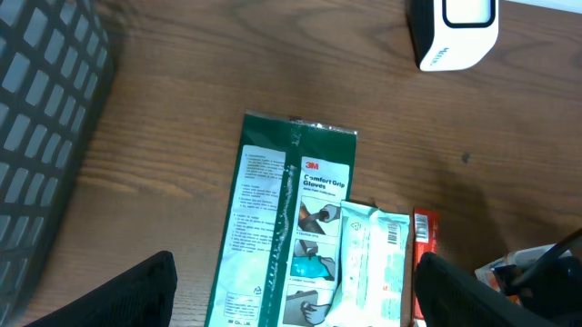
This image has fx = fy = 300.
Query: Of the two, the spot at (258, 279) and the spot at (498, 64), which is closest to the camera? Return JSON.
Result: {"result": "spot at (258, 279)"}
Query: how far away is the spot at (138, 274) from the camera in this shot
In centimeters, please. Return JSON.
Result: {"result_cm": 7.6}
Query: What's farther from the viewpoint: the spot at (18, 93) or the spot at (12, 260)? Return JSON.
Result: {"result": "spot at (12, 260)"}
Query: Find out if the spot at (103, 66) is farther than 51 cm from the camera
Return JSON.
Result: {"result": false}
